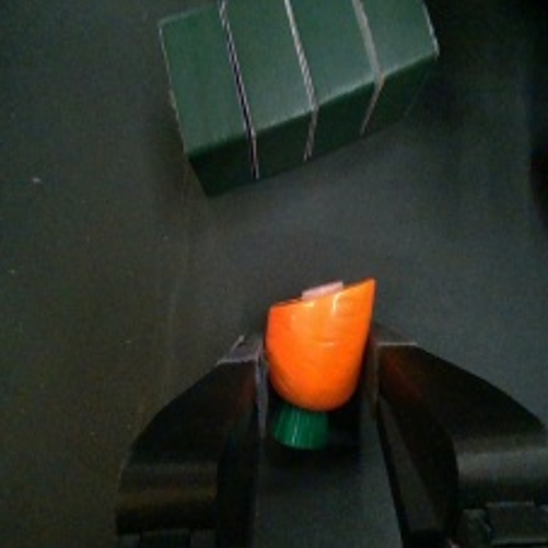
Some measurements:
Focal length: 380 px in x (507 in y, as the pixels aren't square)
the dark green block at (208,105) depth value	5 inches.
